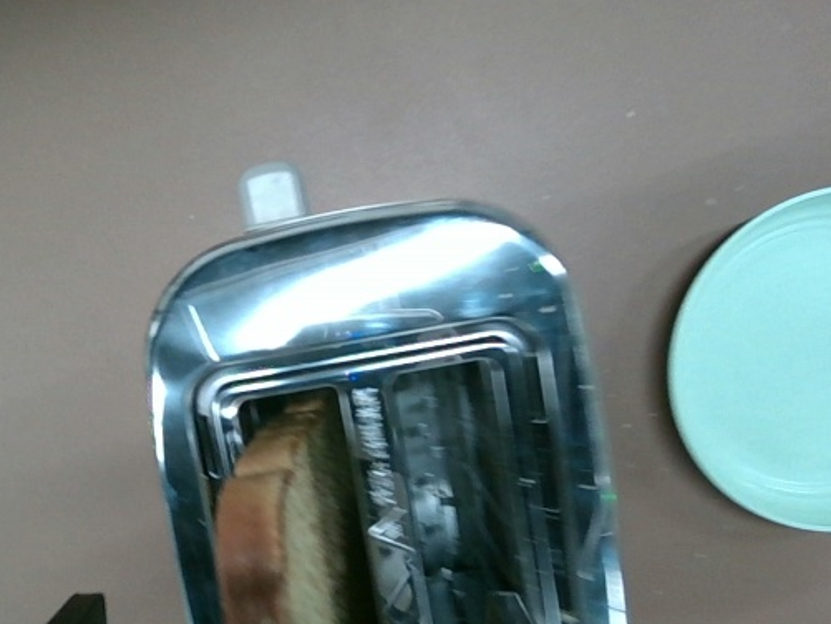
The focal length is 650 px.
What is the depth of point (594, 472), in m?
0.217
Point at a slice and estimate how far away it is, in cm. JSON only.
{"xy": [294, 588], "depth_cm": 18.2}
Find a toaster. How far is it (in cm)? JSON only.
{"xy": [427, 314], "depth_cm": 21.2}
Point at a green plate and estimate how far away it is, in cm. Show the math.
Position in the image: (767, 352)
Edge pixels: (766, 213), (766, 516)
Size in the image = 516 - 213 = 303 px
Physical size ~ 17.7 cm
Depth = focal length * physical size / size in the image = 650 * 17.7 / 303 = 38.0 cm
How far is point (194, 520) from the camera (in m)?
0.216
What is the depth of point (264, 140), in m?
0.387
